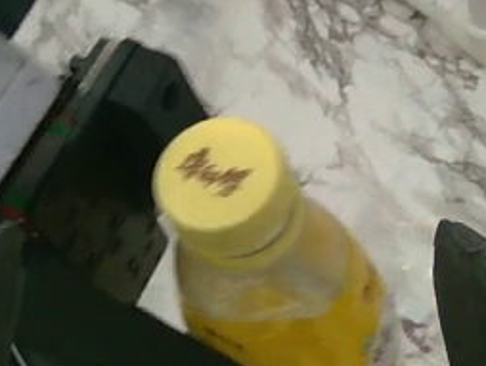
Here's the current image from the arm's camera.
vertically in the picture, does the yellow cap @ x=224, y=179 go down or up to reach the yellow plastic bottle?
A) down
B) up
A) down

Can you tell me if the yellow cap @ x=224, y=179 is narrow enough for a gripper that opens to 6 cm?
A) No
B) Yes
B) Yes

